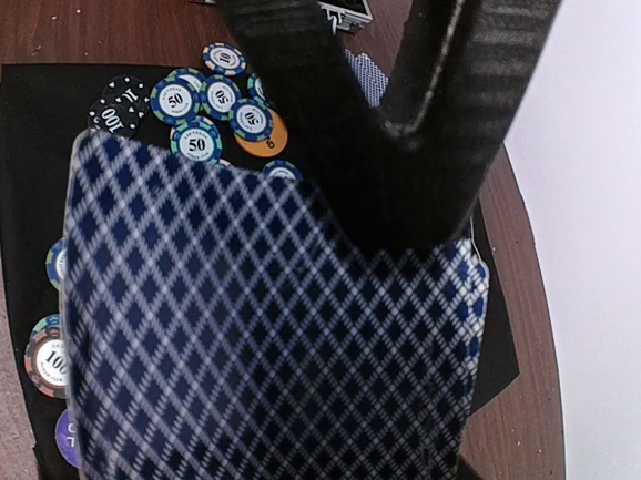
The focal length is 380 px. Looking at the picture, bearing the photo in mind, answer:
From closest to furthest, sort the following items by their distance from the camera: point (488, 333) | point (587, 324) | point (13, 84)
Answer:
point (13, 84) < point (488, 333) < point (587, 324)

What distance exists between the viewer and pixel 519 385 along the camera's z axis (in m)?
0.44

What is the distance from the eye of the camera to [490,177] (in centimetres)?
49.3

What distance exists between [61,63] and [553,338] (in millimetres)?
719

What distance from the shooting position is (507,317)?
42.4 cm

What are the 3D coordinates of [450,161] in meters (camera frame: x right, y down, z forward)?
(0.017, -0.010, 0.046)

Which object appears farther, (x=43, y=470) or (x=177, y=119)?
(x=177, y=119)

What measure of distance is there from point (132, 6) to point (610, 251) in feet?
2.17

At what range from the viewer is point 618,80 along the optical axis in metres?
0.38

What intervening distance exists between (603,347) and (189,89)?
648mm

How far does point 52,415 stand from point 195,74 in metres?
0.27

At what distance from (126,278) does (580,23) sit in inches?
25.04

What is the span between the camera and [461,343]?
5.7cm

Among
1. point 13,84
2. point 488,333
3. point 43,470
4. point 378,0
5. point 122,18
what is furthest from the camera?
point 378,0

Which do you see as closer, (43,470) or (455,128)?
(455,128)

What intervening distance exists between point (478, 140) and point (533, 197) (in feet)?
1.92

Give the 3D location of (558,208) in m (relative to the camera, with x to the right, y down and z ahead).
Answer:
(0.368, -0.045, 0.502)

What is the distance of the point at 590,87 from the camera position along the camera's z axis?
0.42 m

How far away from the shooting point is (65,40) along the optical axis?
0.22 meters

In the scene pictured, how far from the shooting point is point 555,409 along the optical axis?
1.634 feet

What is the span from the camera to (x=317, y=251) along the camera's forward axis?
2.06 inches

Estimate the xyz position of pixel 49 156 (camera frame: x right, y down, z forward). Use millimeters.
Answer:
(-182, -54, 203)

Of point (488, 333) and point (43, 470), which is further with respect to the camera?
point (488, 333)
